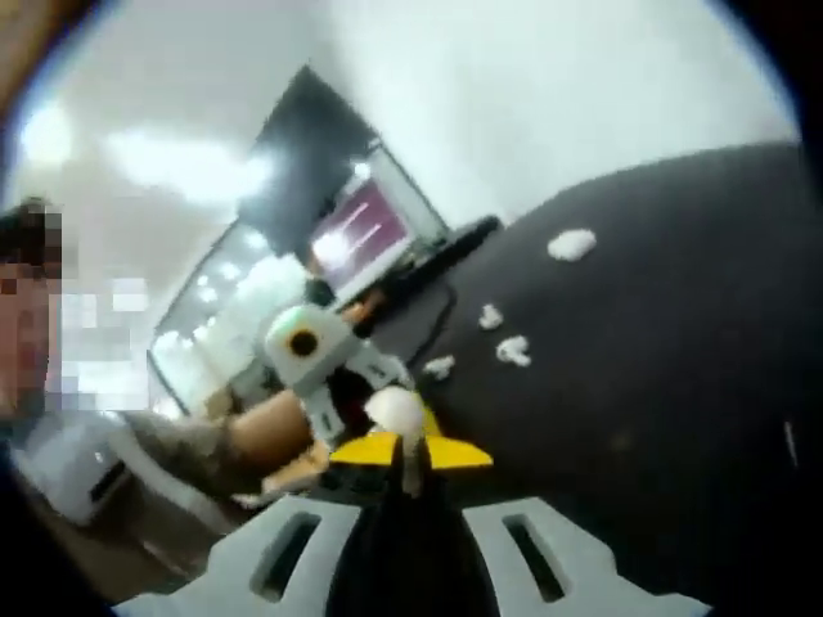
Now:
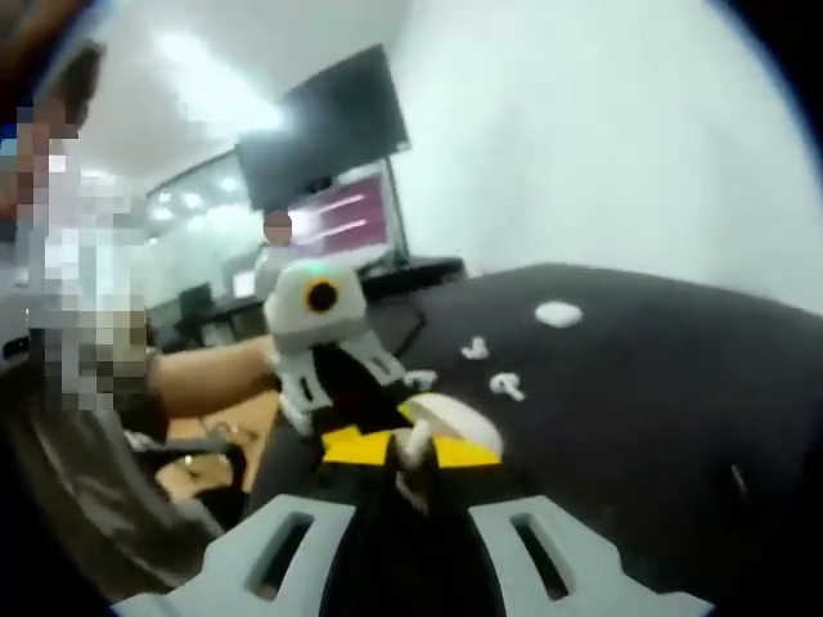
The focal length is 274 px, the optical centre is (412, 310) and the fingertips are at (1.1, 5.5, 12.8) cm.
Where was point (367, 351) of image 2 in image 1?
[365, 362]
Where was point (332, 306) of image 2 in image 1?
[317, 345]
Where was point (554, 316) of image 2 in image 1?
[566, 250]
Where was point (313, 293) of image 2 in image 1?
[295, 345]
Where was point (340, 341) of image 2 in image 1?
[344, 363]
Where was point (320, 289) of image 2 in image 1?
[299, 338]
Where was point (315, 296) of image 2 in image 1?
[298, 345]
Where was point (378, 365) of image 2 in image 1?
[375, 372]
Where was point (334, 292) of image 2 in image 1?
[312, 334]
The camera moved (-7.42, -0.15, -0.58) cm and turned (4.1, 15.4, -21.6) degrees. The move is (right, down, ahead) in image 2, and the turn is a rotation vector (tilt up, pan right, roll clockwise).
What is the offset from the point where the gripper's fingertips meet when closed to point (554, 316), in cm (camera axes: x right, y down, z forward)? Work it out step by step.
Match in image 1: (566, 250)
Lens distortion: significant, but it mostly cancels in the depth
With the camera's turn undone = (566, 250) rotated by (-4.1, -15.4, 21.6) degrees = (487, 316)
Shift in x = 487 - 554 = -67 px
Pixels from centre = 487 - 412 = 75 px
Depth = (focal length · move right - pixels from centre · move ahead) / shift = (274 · (-7.42) - 75 · (-0.58)) / (-67) = (-2033.08 - (-43.5)) / (-67) = -1989.58 / (-67) = 29.7 cm
Right of the camera ≈ 17.1 cm
Down from the camera ≈ 0.8 cm
Offset = (right, down, depth) - fingertips = (17.1, 0.8, 29.7) - (1.1, 5.5, 12.8) = (16.0, -4.7, 16.9) cm
Is that point where the fingertips would close? no
